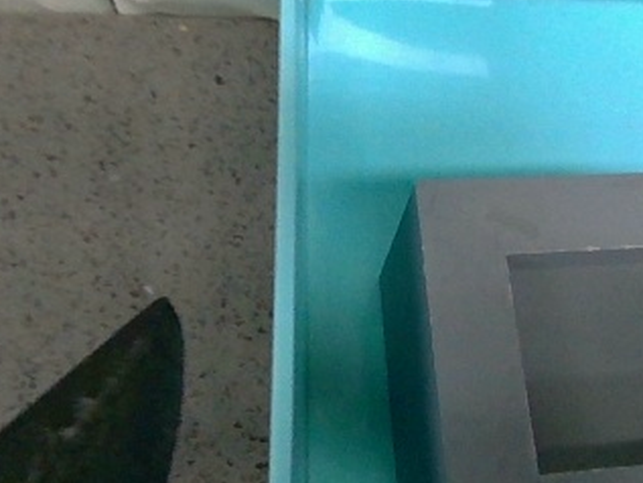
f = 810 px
- Along the viewing direction, how far away is the square-recess cube at (609,376)?
- 18.6 cm
- Give me the direct distance from the square-recess cube at (609,376) to the spot at pixel (132,195).
- 16.4 cm
- Is the camera more than 58 cm away from the spot at pixel (315,90)?
- No
- distance from camera to the spot at pixel (360,313)?
- 26.3 cm
